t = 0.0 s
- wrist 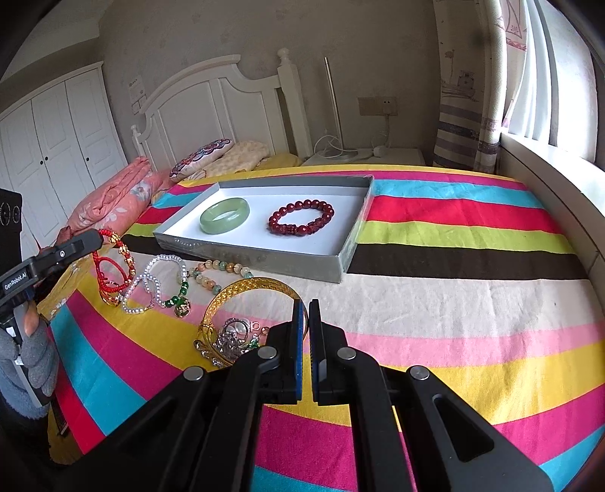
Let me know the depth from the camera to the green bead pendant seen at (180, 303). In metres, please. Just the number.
0.211

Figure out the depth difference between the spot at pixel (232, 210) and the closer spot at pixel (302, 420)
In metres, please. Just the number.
0.241

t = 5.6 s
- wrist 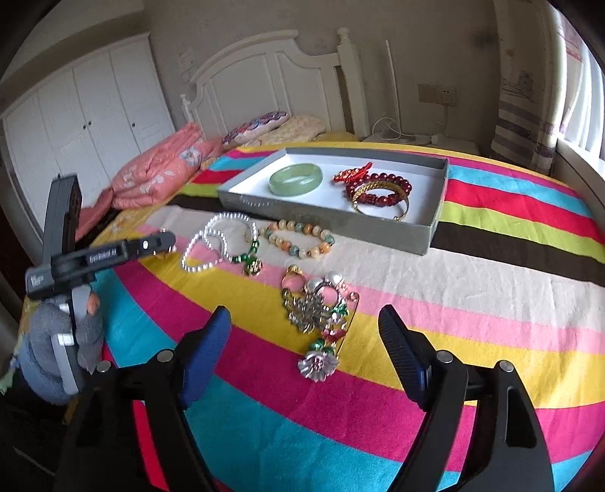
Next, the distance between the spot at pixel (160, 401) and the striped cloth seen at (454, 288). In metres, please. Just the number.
0.191

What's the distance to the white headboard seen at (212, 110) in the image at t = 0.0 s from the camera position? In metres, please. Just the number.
1.098

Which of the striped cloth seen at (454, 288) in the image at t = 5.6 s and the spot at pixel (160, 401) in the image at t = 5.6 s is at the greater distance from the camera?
striped cloth seen at (454, 288) in the image at t = 5.6 s

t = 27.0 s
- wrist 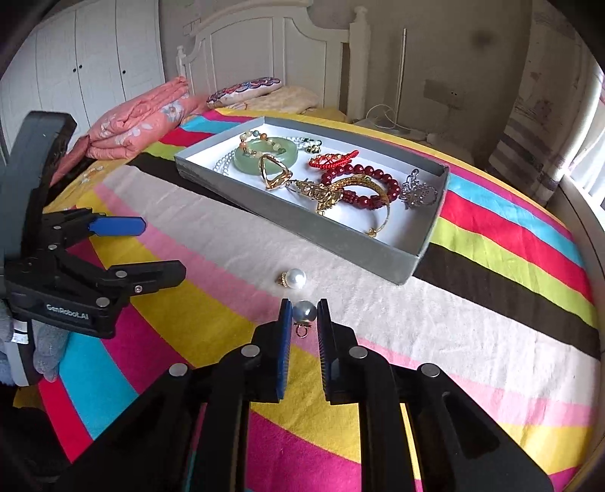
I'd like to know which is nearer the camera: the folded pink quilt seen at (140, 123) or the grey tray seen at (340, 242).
grey tray

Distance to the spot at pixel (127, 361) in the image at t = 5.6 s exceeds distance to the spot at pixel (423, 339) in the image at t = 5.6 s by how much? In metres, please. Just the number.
0.080

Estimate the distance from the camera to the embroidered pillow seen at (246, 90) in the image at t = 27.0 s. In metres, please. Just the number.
0.809

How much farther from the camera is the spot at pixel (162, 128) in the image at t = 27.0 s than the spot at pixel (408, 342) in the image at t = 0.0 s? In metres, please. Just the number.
0.725

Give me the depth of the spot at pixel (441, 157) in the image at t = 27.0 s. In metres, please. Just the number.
0.310

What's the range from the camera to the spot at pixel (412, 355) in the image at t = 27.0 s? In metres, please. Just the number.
0.119

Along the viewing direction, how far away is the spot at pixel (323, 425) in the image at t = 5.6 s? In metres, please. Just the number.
0.106

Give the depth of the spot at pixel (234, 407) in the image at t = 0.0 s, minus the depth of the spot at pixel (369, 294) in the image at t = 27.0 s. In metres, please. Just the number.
-0.098

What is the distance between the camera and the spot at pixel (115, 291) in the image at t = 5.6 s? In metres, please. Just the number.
0.248

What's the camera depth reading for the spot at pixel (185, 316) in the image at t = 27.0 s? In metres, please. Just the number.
0.139

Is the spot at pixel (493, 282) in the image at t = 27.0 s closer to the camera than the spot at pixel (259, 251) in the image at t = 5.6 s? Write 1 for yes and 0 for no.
1

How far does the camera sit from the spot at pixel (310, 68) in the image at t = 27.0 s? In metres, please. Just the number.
0.879

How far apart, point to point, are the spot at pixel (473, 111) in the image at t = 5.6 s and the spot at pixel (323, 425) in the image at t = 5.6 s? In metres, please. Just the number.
1.146

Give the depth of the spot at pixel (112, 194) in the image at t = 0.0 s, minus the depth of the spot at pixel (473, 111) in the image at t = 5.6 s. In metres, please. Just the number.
0.188

